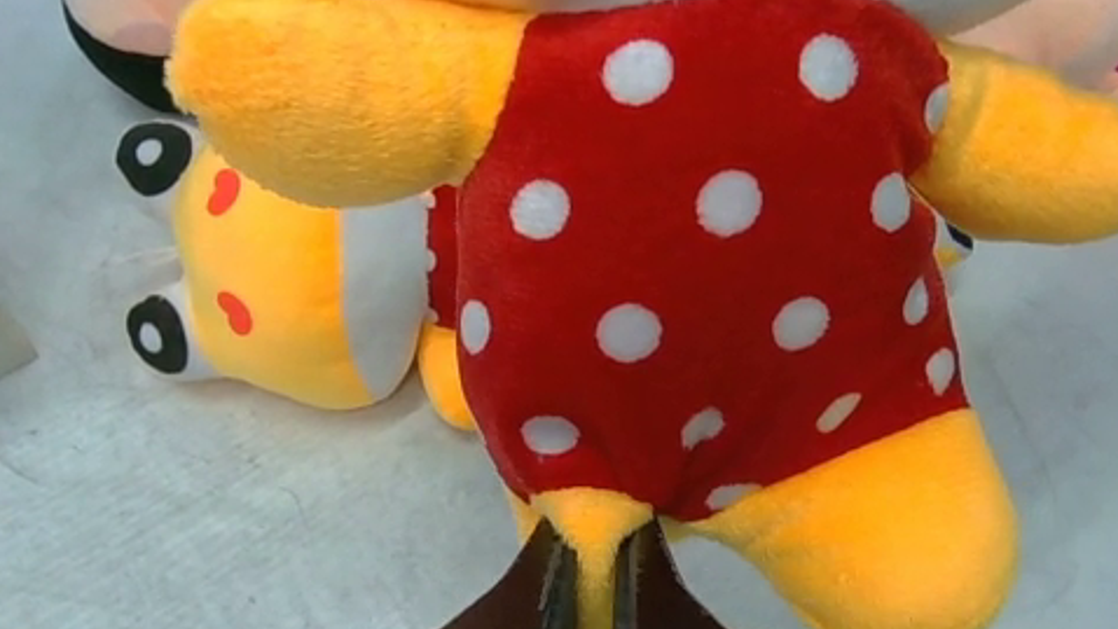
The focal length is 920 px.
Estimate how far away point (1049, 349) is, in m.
0.43
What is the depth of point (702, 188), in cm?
11.5
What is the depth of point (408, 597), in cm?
34.0
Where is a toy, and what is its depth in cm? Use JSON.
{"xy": [686, 97], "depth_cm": 11.0}
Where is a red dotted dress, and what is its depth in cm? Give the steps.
Location: (702, 293)
Opposite edges: (457, 268), (934, 241)
Apparent span = √((934 - 457)² + (268 - 241)²) = 478 px
Physical span ≈ 6.7 cm
Distance = focal length · physical span / apparent span = 920 · 6.7 / 478 = 12.9 cm
